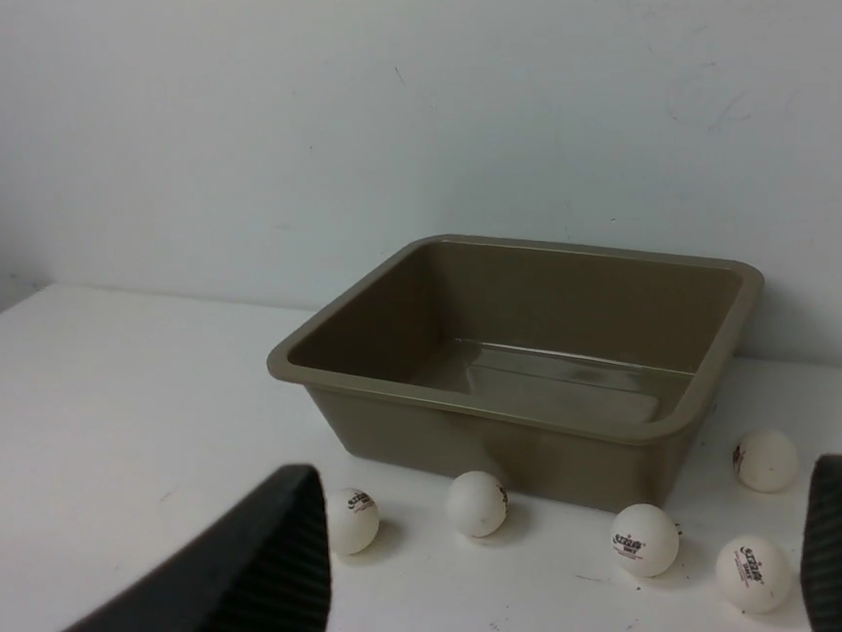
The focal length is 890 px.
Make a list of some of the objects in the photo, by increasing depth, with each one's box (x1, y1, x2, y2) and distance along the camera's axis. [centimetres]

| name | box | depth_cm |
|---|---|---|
| white ping pong ball | [715, 535, 794, 613] | 47.3 |
| white ping pong ball | [611, 503, 679, 577] | 50.4 |
| white ping pong ball | [445, 471, 508, 538] | 54.9 |
| white ping pong ball | [326, 488, 380, 555] | 55.3 |
| white ping pong ball | [732, 430, 799, 492] | 56.1 |
| brown plastic bin | [268, 236, 762, 511] | 71.8 |

